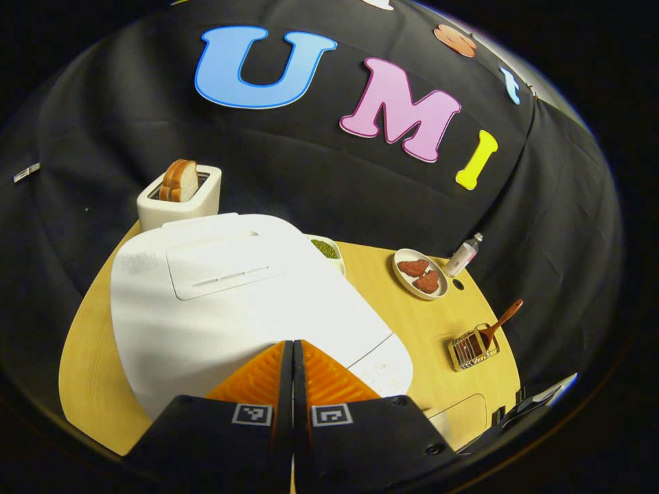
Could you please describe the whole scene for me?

A gripper with orange fingers faces a light wooden table holding a large white object, a white toaster with bread, a plate of reddish-brown food, a bottle and a small basket. Behind the table hangs a black cloth decorated with colourful letters.

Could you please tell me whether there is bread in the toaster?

Yes, there is bread in the toaster.

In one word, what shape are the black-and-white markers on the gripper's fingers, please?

Square

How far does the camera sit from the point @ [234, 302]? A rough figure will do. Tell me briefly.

It's about 16 cm away.

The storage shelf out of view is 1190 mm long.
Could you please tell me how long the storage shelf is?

The storage shelf is 1190 mm long.

